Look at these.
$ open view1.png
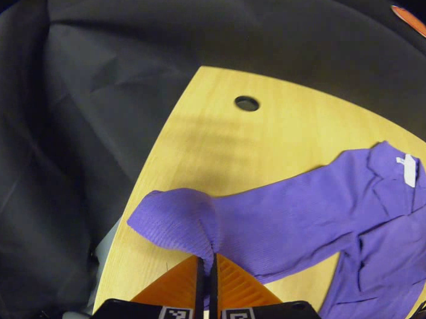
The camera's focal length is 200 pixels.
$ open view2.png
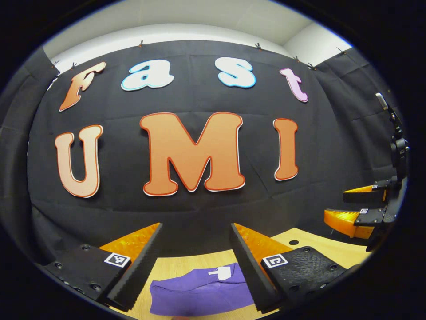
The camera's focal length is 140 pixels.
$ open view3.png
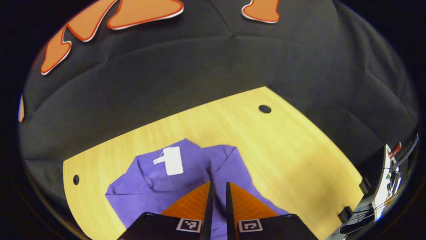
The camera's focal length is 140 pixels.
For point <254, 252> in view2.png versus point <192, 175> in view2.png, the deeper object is point <192, 175> in view2.png.
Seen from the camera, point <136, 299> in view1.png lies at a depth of 0.07 meters.
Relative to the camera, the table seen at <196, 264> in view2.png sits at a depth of 0.51 meters.
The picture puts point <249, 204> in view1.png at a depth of 0.25 meters.
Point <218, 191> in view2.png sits 0.54 meters from the camera.
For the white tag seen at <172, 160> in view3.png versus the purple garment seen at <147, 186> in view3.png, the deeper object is the white tag.
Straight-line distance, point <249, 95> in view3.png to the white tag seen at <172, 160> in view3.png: 0.49 meters.
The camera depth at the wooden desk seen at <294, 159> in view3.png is 0.37 meters.
